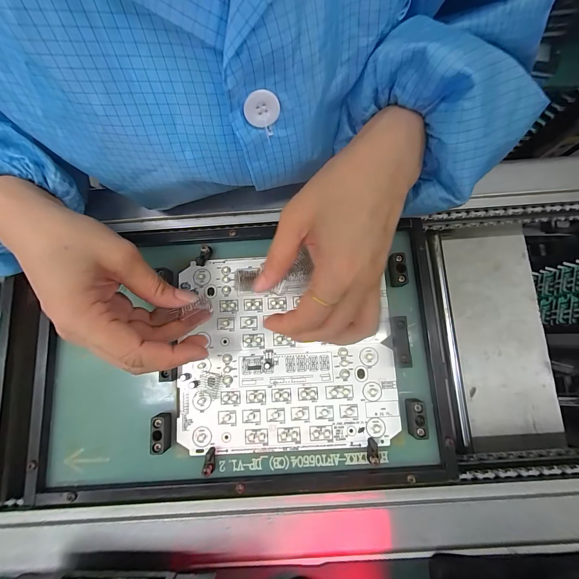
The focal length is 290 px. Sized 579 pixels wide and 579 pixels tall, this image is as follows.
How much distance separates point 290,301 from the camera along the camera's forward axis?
0.276 meters

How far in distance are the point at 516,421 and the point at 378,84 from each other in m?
0.403

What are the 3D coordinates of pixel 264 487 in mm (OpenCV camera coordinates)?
(-21, 167, 245)

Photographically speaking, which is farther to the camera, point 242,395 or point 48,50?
point 242,395

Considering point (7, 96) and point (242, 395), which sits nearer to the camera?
point (7, 96)

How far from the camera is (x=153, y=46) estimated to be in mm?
141

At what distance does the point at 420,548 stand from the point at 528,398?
235 mm

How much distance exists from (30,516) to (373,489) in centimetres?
29.0

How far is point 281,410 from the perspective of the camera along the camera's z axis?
26.0 centimetres

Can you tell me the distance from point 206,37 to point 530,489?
1.271 ft

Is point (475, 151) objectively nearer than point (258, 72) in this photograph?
No

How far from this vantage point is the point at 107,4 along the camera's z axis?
0.424 ft

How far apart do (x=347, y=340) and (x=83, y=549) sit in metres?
0.277

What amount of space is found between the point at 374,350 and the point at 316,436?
9.3 centimetres

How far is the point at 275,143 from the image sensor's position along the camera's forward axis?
18.2cm

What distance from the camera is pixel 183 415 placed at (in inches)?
10.25

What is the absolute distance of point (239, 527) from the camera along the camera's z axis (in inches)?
9.35

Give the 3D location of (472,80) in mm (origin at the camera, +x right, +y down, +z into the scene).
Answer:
(92, -105, 146)

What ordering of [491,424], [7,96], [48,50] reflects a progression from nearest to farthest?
[48,50], [7,96], [491,424]

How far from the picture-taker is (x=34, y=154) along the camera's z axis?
20.1cm

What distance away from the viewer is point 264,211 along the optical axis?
0.938 feet

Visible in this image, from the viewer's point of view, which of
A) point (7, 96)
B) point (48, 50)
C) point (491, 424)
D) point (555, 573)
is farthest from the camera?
point (491, 424)

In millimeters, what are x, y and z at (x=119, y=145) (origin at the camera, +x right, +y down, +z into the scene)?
(-100, -85, 170)
